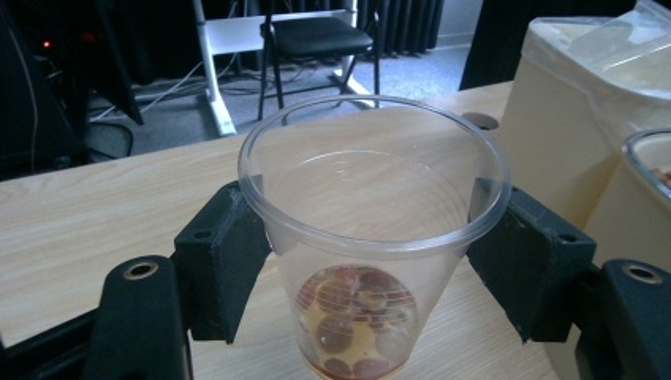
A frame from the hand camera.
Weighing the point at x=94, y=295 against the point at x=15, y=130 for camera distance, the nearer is the point at x=94, y=295.
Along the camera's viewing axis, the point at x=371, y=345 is 97 mm out.
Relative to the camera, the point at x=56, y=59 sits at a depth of 1347 mm.
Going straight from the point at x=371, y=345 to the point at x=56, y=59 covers 1767 mm.
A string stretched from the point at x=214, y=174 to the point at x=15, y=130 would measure 1209 mm.
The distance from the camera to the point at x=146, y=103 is 1732 mm.
